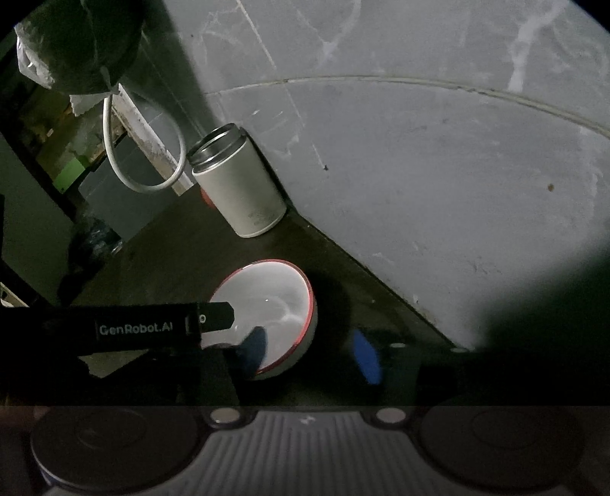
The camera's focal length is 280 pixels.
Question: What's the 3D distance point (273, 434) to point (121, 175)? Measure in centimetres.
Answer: about 62 cm

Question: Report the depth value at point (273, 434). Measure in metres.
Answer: about 0.05 m

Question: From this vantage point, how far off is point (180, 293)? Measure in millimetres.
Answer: about 286 mm

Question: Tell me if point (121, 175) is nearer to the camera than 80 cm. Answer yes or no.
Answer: yes

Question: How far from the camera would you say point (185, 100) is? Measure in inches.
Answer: about 17 in

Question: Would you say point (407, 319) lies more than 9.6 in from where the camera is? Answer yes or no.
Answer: no

